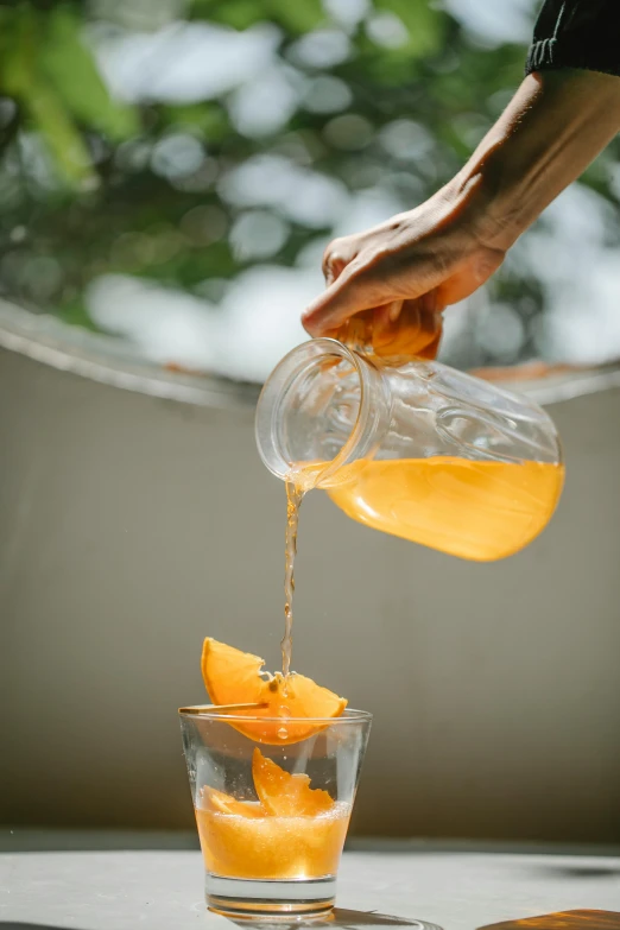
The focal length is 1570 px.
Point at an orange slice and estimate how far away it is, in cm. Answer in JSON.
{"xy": [266, 693], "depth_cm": 67.4}
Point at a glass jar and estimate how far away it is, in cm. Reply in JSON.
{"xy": [413, 448], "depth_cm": 74.1}
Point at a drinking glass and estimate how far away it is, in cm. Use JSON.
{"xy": [272, 807], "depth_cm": 64.9}
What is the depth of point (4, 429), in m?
0.96
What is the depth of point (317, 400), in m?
0.77
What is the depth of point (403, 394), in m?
0.75
